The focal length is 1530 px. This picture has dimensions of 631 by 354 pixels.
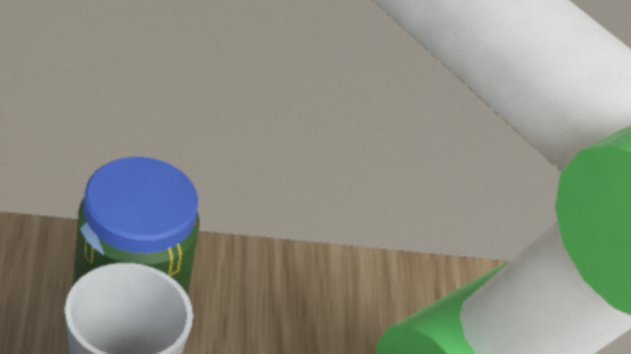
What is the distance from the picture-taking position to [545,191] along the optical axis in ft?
7.50

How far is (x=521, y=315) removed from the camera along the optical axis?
2.477 ft

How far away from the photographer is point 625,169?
0.64m

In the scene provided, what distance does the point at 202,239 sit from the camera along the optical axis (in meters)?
1.02

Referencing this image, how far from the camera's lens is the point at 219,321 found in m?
0.97
